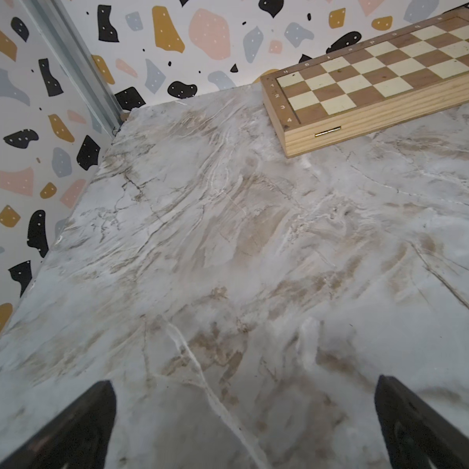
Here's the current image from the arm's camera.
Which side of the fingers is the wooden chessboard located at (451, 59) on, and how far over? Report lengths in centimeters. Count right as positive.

19.3

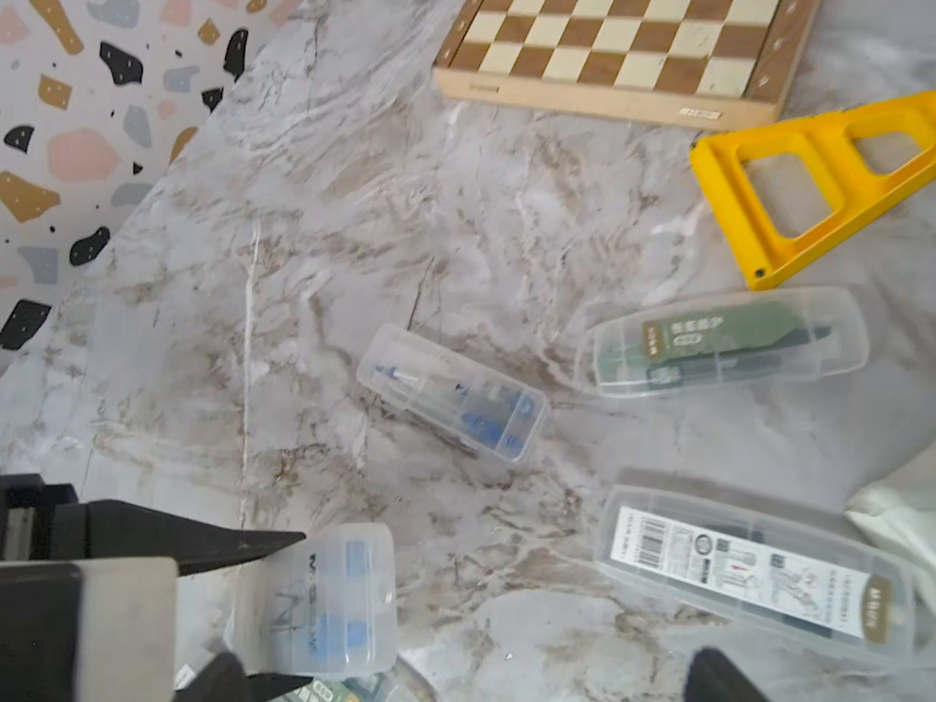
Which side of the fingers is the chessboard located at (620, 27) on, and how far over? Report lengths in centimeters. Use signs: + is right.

9.5

